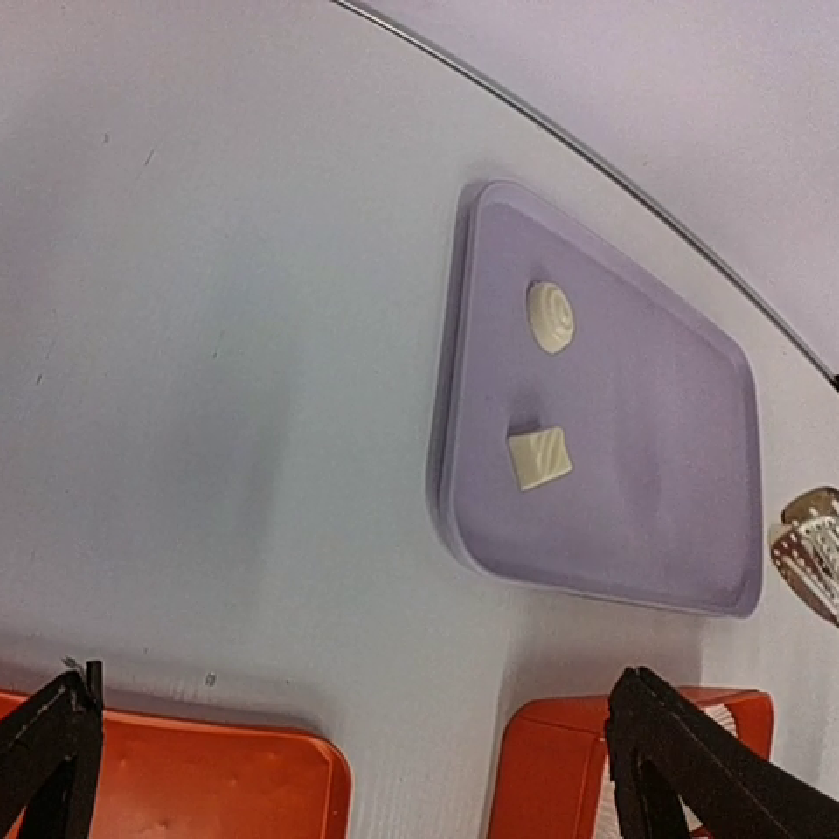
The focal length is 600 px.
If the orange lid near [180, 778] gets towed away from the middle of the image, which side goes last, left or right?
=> right
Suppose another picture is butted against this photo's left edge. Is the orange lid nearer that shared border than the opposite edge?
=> yes
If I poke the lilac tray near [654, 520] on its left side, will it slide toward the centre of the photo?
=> no
